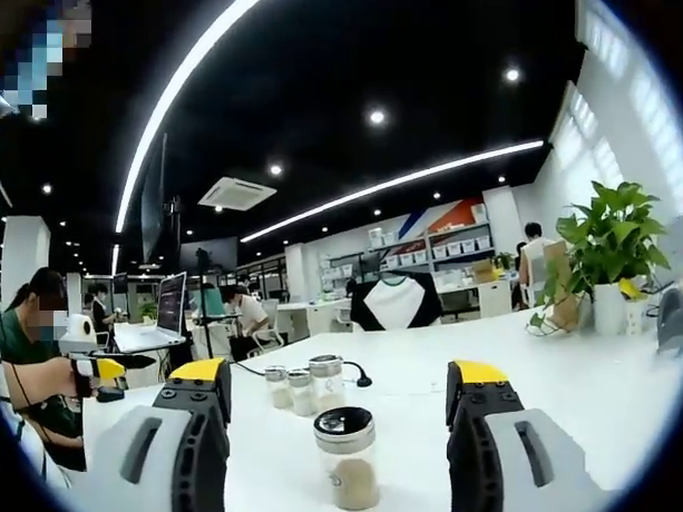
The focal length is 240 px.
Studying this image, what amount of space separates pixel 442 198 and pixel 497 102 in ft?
9.645

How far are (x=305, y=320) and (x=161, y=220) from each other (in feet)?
11.978

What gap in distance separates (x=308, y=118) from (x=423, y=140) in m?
1.748

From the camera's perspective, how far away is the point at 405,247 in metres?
5.219

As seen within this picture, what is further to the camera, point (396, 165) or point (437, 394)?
point (396, 165)

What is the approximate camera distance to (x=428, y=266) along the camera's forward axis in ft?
15.794

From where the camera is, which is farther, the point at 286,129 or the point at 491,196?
the point at 491,196

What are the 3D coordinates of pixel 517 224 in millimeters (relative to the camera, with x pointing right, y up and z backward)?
(3680, 670, -3878)

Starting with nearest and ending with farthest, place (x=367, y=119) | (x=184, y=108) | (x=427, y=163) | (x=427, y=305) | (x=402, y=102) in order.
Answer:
(x=427, y=305) → (x=184, y=108) → (x=402, y=102) → (x=367, y=119) → (x=427, y=163)

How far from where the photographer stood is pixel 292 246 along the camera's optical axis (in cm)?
555.7

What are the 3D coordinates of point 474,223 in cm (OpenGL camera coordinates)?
(285.5, 71.1, -446.2)

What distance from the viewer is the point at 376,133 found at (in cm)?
275.0

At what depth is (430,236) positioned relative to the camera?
4899mm

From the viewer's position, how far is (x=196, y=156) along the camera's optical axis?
2.297 metres

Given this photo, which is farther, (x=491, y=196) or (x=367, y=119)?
(x=491, y=196)

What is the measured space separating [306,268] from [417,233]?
2719 millimetres

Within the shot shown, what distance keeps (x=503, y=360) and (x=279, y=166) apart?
3.245 m

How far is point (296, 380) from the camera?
0.380m

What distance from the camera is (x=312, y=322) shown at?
3.557m

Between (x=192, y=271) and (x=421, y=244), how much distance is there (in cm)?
448.6

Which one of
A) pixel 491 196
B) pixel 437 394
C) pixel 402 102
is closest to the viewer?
pixel 437 394

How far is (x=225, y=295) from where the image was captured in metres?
2.367

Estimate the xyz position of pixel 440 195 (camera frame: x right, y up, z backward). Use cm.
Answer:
(223.8, 137.2, -485.7)
